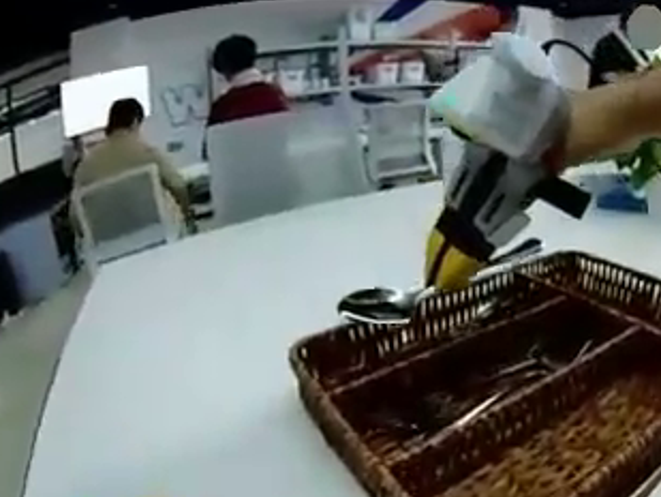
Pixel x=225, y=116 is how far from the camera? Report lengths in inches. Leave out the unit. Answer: 81.9
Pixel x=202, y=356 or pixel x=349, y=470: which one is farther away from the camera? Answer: pixel x=202, y=356
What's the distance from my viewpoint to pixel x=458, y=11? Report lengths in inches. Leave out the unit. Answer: 192.1
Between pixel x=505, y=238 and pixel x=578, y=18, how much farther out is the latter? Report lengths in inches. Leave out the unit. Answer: 171.9
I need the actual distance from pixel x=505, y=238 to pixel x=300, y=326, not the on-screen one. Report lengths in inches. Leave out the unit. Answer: 11.3
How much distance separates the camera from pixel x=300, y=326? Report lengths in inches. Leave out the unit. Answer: 20.9
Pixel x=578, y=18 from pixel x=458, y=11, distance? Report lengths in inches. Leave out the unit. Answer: 62.9
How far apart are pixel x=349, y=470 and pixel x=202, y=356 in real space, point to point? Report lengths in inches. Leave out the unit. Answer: 10.6
